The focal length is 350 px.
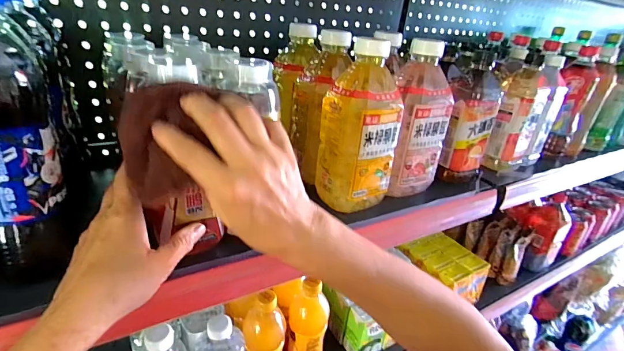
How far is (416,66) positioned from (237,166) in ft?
0.962

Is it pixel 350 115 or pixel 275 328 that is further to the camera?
pixel 275 328

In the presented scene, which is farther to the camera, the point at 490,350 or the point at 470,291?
the point at 470,291

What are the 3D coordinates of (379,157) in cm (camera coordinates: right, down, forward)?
(8.3, -2.2, 43.2)

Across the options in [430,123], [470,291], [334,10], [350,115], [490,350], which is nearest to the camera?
[490,350]

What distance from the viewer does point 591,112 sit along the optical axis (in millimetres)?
747

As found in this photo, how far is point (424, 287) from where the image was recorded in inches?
13.34

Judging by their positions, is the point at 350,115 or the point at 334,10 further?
the point at 334,10

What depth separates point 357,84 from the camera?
397mm

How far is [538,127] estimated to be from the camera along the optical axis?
2.074 feet

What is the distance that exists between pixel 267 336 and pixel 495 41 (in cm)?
79.4

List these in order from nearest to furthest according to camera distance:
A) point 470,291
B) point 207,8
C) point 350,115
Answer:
1. point 350,115
2. point 207,8
3. point 470,291

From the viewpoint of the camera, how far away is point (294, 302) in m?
0.559

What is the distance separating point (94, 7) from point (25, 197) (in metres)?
0.293

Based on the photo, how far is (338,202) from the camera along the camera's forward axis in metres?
0.449

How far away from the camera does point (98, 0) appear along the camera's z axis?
0.445 m

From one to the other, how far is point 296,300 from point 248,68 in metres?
0.374

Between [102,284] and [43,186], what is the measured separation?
0.098 m

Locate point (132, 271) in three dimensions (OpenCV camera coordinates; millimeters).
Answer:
(-137, 73, 267)

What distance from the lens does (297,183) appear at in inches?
11.50

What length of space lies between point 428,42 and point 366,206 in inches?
8.68

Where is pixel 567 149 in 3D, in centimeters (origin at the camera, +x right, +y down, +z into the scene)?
(54.3, -5.6, 74.6)

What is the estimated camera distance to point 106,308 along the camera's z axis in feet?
0.816
